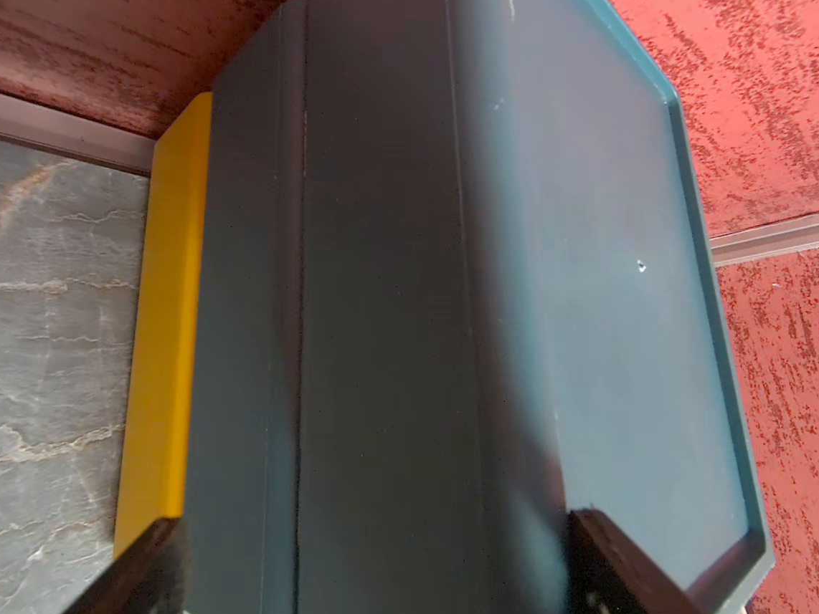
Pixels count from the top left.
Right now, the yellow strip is 16.3 centimeters from the gripper tips.
